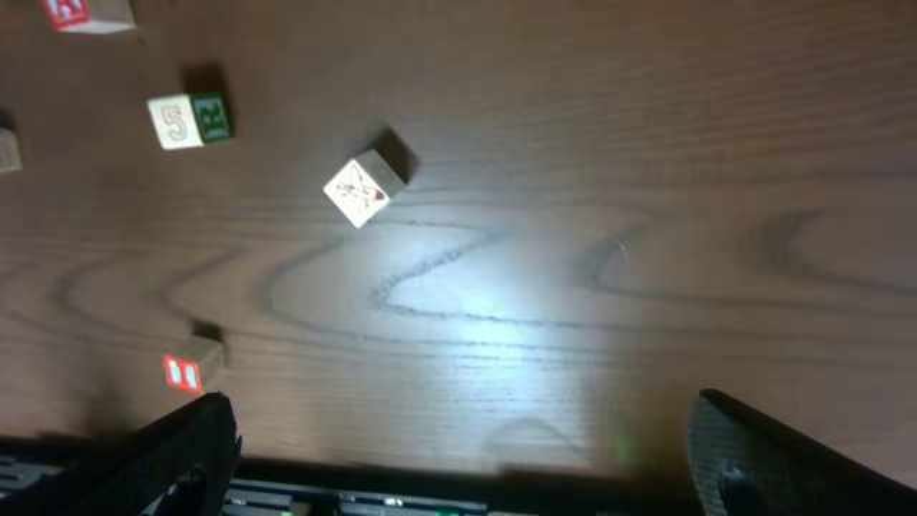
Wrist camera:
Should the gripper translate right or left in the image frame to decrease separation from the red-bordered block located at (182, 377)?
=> left
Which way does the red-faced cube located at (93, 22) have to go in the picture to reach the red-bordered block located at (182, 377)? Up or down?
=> down
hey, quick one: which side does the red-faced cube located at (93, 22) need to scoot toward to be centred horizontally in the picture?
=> right
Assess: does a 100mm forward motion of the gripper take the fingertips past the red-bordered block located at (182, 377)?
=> no
